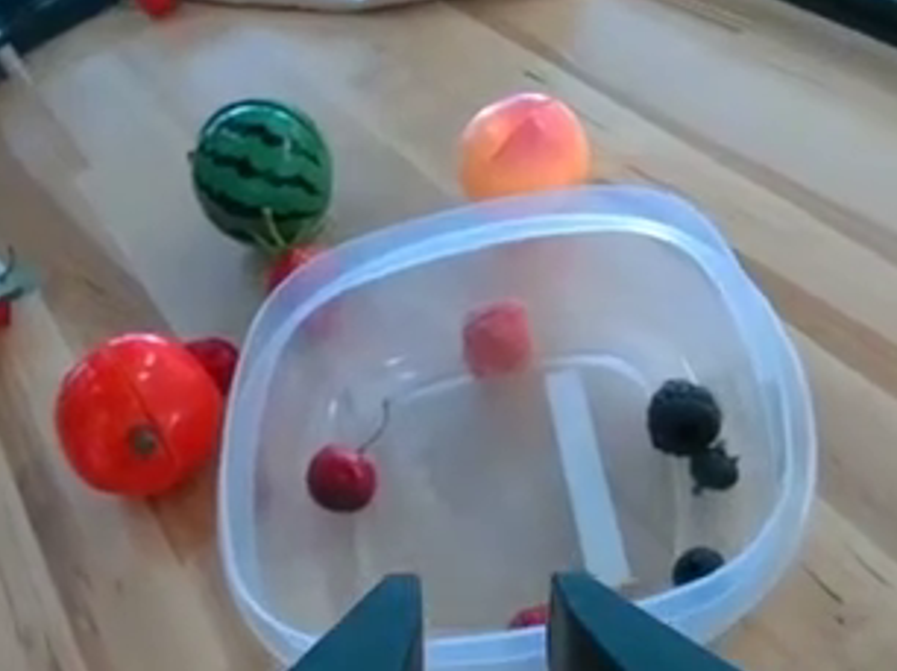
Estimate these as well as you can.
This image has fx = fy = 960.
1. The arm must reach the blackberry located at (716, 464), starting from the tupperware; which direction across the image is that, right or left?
Right.
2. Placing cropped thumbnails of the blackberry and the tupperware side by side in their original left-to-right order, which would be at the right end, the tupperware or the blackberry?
The blackberry.
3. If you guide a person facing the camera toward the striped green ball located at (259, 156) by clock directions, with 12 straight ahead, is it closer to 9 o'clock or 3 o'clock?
3 o'clock.
